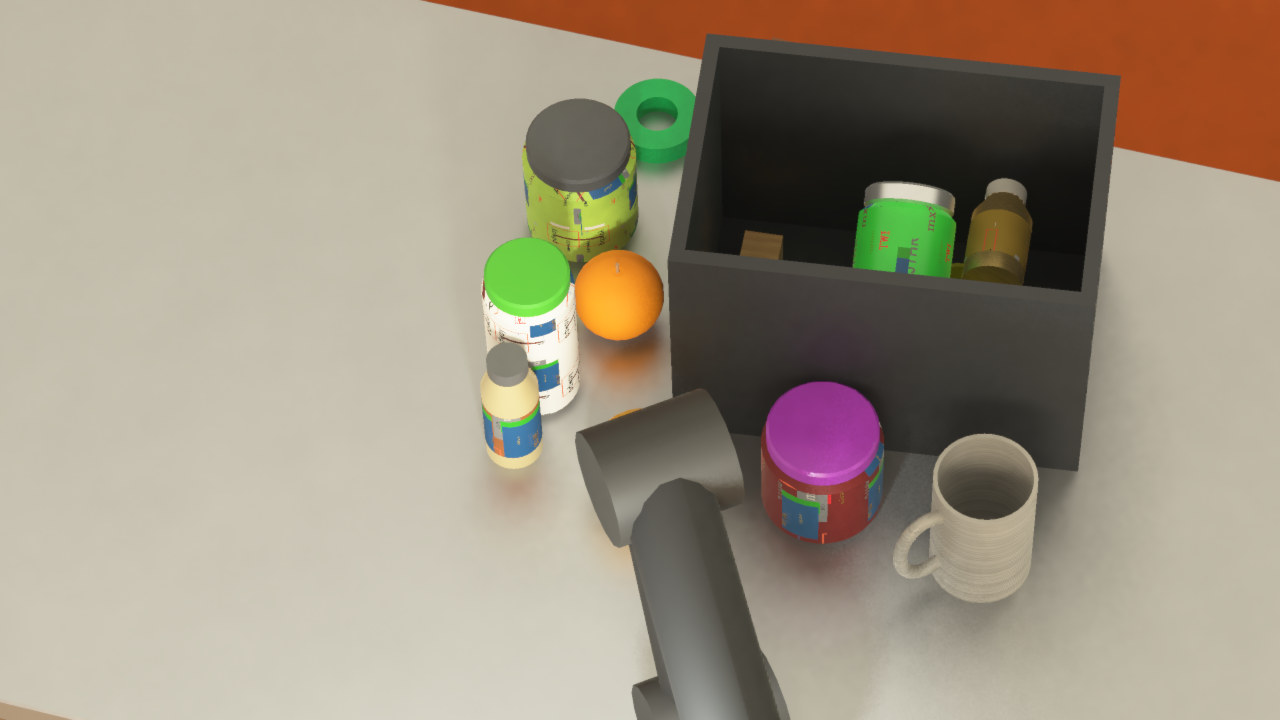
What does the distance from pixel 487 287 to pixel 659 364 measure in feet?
0.629

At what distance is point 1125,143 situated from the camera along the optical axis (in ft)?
13.270

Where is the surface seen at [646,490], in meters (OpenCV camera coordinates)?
(0.004, 0.085, 3.000)

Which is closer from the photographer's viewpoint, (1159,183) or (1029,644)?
(1029,644)

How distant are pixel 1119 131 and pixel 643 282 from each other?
754 millimetres

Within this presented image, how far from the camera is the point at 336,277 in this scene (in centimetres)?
349.8

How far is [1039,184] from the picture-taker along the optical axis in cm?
341.9

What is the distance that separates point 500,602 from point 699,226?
0.308 m

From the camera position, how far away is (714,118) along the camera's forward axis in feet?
11.012

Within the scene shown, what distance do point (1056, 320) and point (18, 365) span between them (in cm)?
79.4

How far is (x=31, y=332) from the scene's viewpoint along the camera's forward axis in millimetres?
3478

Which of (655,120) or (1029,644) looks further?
(655,120)

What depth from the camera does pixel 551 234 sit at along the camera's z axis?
347.3 centimetres

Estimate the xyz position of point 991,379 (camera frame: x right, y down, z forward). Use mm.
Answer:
(251, 14, 3301)

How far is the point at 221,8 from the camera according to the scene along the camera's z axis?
3639mm

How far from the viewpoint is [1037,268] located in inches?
137.12

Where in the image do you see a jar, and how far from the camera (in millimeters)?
(822, 462), 3288 millimeters

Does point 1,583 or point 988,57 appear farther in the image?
point 988,57
